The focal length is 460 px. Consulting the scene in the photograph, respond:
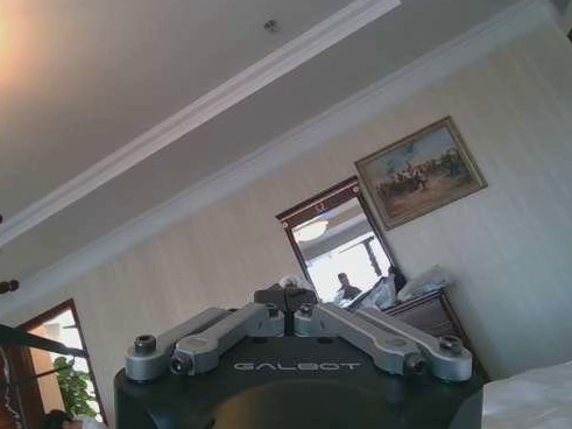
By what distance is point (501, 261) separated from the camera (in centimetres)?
337.2

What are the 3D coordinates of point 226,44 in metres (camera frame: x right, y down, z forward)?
(-0.351, -1.002, 2.631)

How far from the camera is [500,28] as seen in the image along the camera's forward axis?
11.457ft

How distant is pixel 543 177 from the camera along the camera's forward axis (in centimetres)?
332.4

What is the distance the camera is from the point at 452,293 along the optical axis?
3.456m

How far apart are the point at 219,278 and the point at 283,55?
2056mm

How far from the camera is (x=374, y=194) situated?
3692 millimetres

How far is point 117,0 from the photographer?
6.503 ft

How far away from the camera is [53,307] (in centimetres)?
468.3

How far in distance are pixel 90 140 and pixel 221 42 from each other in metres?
1.135

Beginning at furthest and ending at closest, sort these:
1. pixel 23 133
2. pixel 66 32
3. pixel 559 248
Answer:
pixel 559 248 > pixel 23 133 > pixel 66 32

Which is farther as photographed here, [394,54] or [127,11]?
[394,54]

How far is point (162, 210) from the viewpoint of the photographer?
4.305m

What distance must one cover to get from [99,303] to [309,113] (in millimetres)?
2780

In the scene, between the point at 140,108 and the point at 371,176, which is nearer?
the point at 140,108

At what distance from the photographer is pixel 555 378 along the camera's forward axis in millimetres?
1393

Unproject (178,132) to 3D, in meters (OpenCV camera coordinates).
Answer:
(-0.754, -0.578, 3.148)

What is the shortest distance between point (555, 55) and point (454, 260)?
166.1cm

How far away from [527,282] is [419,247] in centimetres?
74.8

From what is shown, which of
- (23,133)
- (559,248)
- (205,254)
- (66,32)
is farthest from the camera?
(205,254)

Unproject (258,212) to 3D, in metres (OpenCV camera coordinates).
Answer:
(-0.250, -0.018, 4.013)

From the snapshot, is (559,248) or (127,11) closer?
(127,11)

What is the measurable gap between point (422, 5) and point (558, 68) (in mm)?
1224
